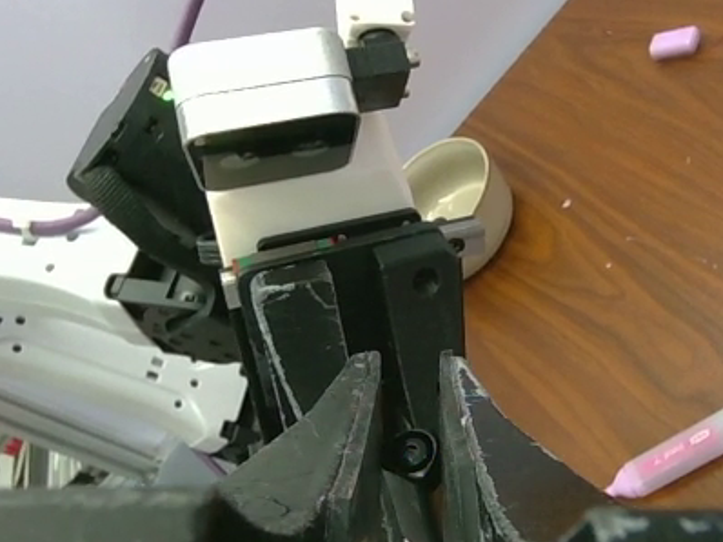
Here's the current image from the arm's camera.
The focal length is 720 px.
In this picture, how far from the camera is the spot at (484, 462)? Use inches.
3

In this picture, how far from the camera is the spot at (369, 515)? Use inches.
4

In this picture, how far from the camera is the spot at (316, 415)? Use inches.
4

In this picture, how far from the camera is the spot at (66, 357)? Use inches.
19

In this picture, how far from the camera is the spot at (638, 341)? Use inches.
19

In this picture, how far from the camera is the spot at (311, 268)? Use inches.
8

